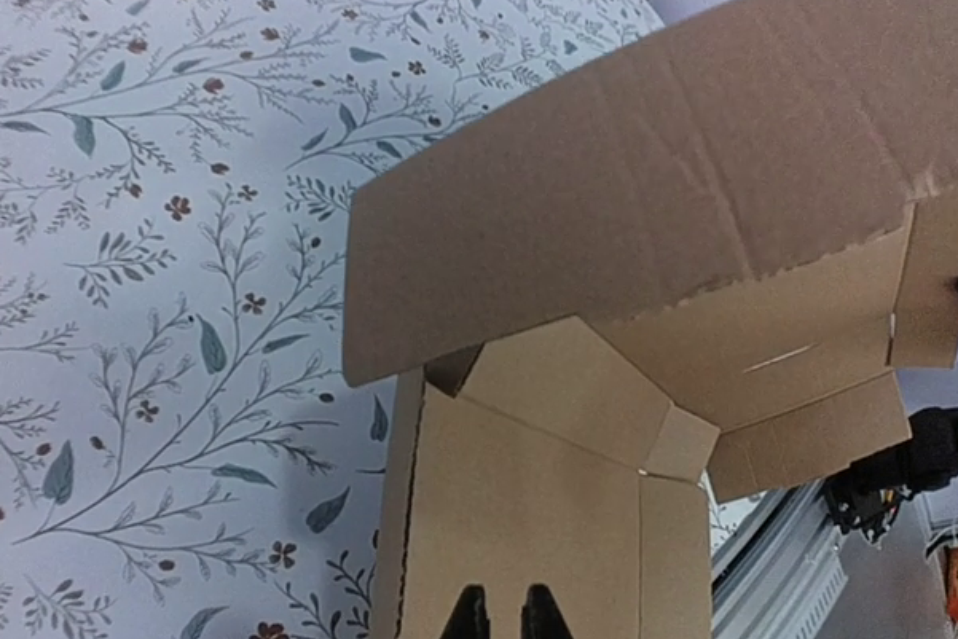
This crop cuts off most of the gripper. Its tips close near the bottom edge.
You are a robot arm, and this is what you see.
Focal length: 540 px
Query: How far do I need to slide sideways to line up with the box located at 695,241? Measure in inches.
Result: 1.3 to the right
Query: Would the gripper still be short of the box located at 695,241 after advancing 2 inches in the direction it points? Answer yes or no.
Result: No.
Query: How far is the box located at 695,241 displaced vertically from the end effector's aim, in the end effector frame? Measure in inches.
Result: 2.4 up
